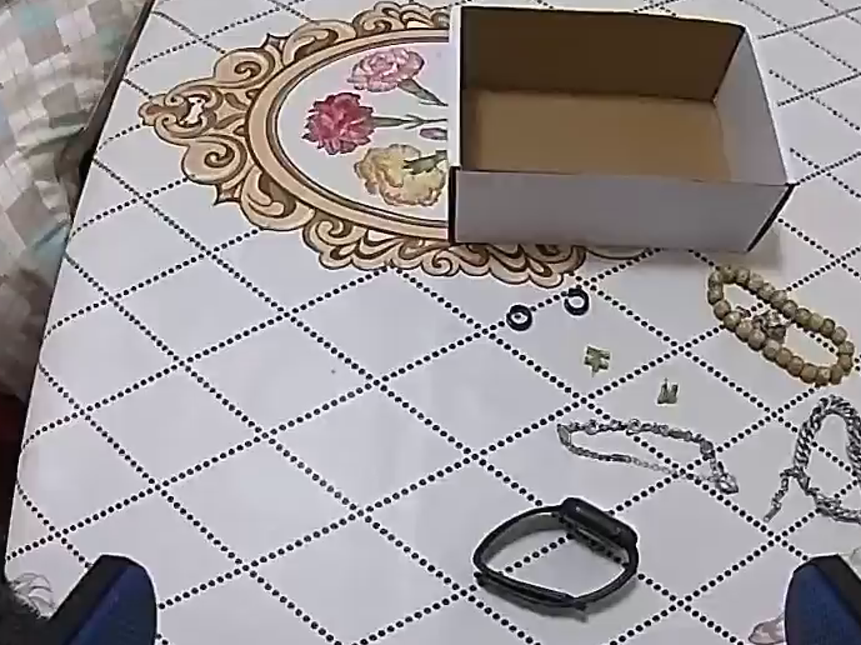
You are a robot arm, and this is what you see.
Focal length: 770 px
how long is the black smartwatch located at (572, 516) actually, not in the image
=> About 3.0 inches
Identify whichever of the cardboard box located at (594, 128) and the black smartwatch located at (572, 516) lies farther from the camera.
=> The cardboard box
